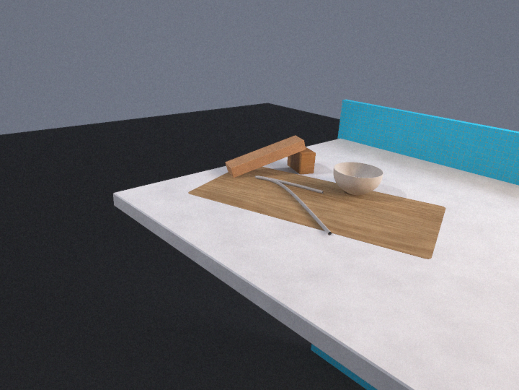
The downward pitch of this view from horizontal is 22 degrees.
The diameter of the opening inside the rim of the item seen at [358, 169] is 102 mm.
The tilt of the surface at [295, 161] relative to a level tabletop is 90 degrees.
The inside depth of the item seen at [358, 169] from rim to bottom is 47 mm.
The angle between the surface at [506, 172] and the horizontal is 90 degrees.
